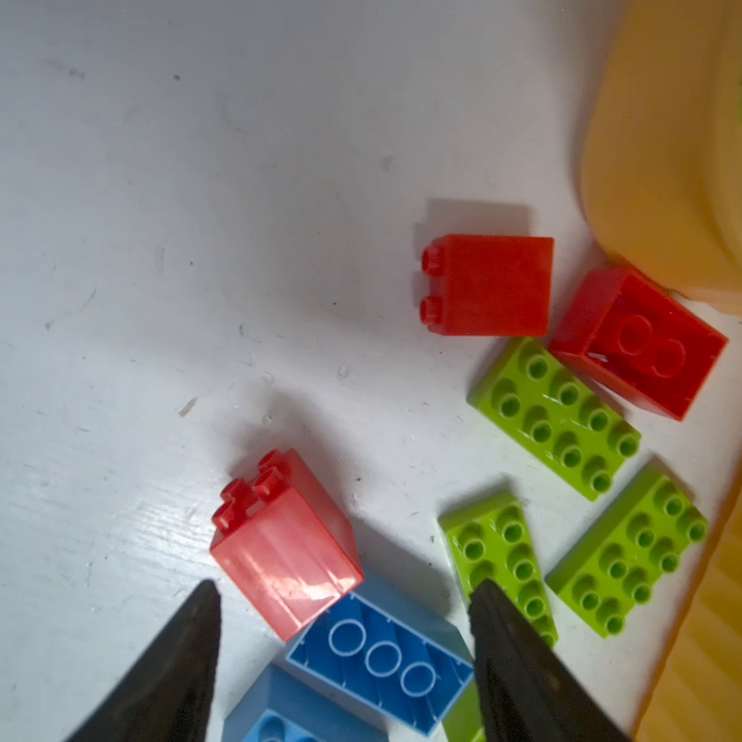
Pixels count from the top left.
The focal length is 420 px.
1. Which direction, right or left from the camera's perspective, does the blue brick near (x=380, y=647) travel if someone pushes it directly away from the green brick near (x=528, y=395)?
left
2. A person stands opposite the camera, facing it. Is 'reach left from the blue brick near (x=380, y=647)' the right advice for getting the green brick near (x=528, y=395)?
yes
